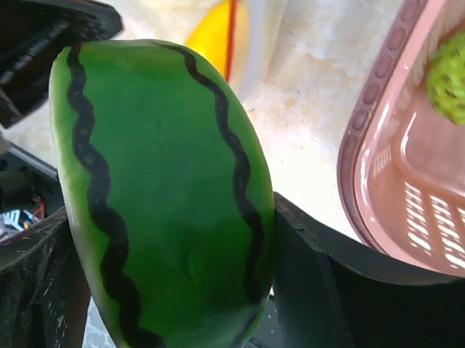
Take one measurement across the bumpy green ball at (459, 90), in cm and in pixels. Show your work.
True span ≈ 6.7 cm
Edges: (459, 32), (459, 124)
Apparent span = 124 - 32 = 92 px
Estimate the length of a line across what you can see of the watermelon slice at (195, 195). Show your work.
True span ≈ 6.1 cm
Edges: (69, 221), (270, 181)
Apparent span = sqrt((270 - 69)^2 + (221 - 181)^2) = 205 px
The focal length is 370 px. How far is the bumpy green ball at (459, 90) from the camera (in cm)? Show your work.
Distance from the camera = focal length * true span / apparent span = 370 * 6.7 / 92 = 26.9 cm
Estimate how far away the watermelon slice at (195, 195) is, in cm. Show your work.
Distance from the camera = focal length * true span / apparent span = 370 * 6.1 / 205 = 11.0 cm
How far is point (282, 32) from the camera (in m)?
0.381
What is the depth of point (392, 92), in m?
0.188
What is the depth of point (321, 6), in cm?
36.1
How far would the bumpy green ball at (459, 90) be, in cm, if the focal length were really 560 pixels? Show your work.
Distance from the camera = focal length * true span / apparent span = 560 * 6.7 / 92 = 40.8 cm
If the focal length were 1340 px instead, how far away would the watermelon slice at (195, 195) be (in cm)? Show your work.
Distance from the camera = focal length * true span / apparent span = 1340 * 6.1 / 205 = 39.9 cm
